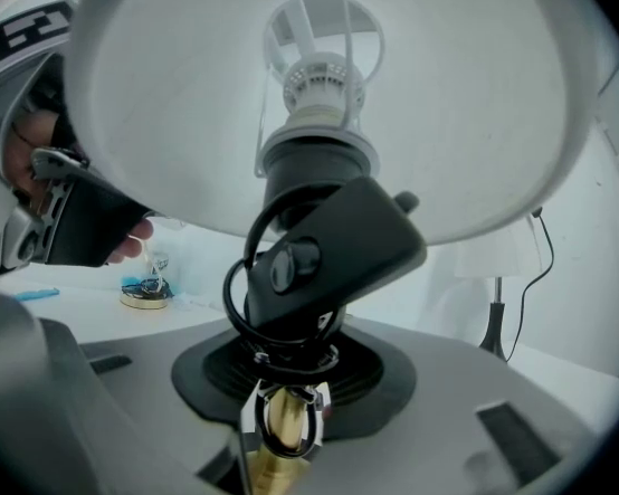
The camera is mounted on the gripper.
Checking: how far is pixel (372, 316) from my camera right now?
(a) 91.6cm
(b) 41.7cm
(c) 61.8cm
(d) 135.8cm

b

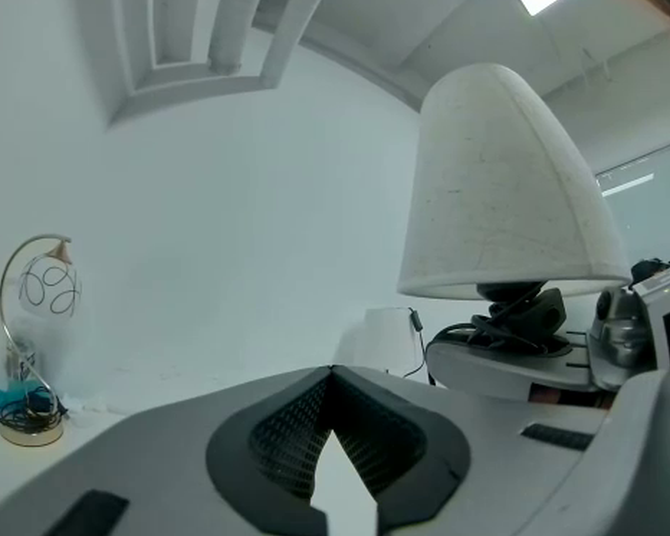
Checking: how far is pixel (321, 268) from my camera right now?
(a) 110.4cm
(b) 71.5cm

b

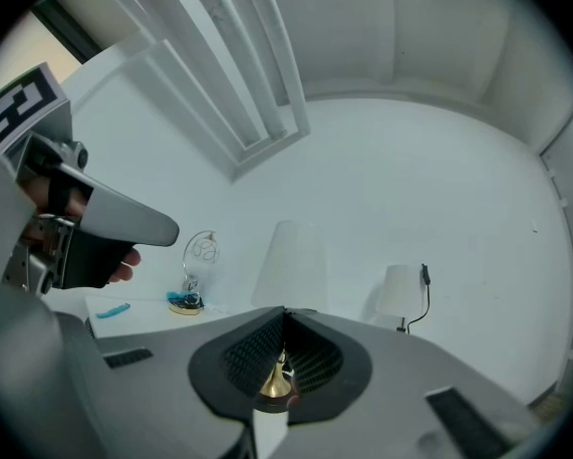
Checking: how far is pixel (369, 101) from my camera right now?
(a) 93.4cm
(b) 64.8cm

a

